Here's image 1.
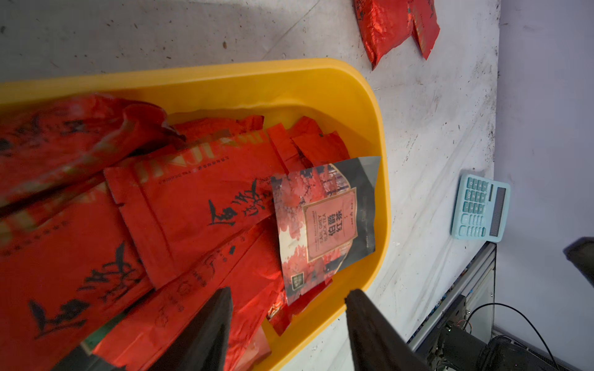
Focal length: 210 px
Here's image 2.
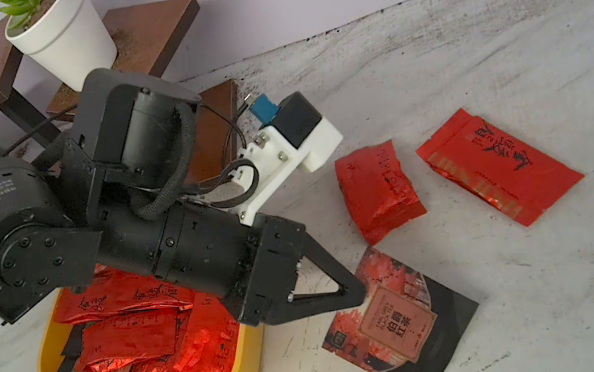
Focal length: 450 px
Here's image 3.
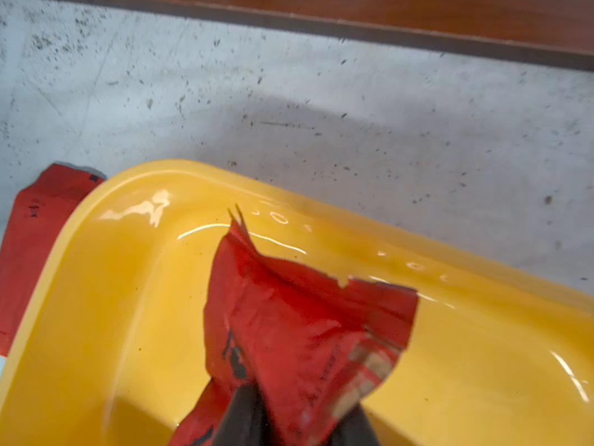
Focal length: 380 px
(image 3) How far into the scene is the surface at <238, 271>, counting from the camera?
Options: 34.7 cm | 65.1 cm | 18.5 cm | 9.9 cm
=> 9.9 cm
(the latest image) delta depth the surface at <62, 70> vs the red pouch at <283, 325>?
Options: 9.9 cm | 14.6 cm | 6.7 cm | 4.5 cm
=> 14.6 cm
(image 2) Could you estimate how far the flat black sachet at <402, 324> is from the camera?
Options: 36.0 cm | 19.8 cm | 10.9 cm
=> 36.0 cm
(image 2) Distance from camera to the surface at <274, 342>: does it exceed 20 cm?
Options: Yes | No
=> Yes
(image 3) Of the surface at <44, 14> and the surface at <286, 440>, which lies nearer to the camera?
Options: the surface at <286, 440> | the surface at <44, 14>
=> the surface at <286, 440>
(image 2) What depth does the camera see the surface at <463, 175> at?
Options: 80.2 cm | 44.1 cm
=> 44.1 cm
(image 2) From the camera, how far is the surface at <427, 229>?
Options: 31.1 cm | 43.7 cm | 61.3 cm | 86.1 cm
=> 43.7 cm
